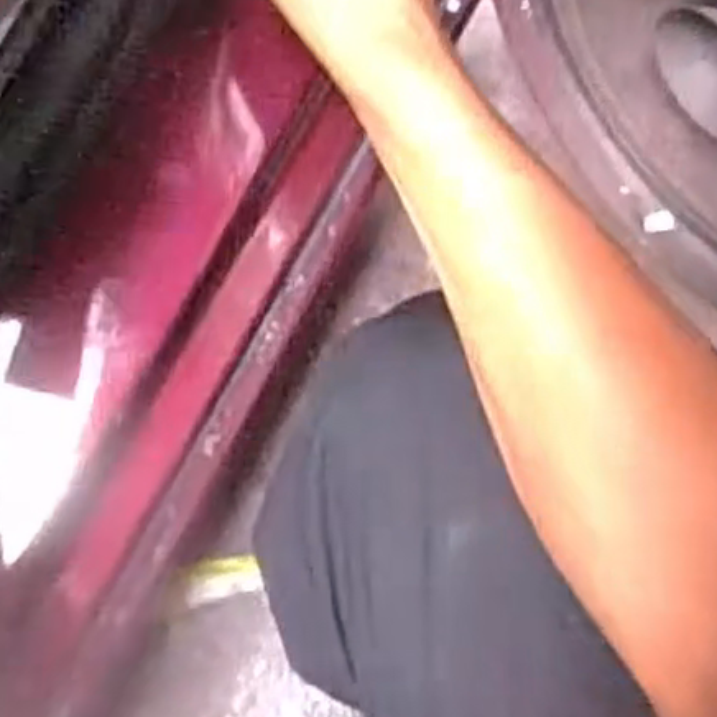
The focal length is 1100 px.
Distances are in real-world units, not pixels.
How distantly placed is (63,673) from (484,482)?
7.44 inches

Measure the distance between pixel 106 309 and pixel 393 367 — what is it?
11.9cm

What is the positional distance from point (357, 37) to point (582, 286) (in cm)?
11.3

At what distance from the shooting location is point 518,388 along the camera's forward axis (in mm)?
360

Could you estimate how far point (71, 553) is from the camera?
18.14 inches

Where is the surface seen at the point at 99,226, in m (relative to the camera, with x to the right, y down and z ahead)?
(-0.102, -0.054, 0.446)

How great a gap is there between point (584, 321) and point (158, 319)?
0.190 m

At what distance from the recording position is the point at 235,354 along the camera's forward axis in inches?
18.88

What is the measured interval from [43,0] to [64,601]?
23.6cm

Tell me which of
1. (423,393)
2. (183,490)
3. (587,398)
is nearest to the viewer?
(587,398)

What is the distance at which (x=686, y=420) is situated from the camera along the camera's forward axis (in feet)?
1.117

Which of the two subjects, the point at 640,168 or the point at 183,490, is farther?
the point at 183,490

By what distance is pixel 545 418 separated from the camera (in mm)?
355

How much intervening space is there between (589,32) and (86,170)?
213 mm

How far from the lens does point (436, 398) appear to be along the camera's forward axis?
16.94 inches

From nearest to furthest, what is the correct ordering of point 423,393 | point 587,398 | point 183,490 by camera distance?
point 587,398 → point 423,393 → point 183,490

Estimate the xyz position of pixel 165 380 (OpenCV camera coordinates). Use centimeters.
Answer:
(-7.9, 0.8, 46.6)

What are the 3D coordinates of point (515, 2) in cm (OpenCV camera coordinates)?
(5.0, -11.3, 33.6)

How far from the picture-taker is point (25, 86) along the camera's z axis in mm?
423

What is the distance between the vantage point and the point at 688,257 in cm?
35.7

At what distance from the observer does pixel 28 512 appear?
0.453 meters

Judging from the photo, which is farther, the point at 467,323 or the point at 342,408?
the point at 342,408
